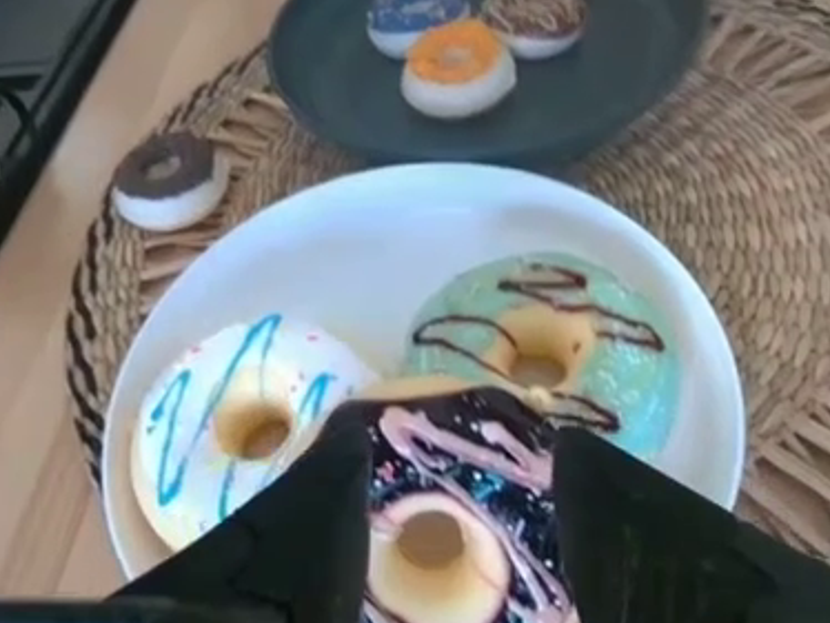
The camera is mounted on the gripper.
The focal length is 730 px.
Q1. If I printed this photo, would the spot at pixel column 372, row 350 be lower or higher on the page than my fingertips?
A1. Higher

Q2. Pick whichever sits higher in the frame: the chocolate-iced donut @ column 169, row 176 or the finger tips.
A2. The chocolate-iced donut @ column 169, row 176

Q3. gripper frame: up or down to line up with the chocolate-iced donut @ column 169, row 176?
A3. Up

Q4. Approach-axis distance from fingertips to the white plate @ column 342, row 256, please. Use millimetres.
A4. About 174mm

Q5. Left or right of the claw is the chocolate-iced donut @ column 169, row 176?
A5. Left

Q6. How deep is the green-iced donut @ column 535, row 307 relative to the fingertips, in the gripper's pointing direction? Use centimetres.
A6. About 11cm

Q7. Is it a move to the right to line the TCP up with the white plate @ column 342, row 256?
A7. No

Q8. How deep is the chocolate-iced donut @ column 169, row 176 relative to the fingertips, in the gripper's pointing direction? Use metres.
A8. About 0.21m

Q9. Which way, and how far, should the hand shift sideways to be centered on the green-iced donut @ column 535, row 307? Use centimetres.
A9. 3cm right

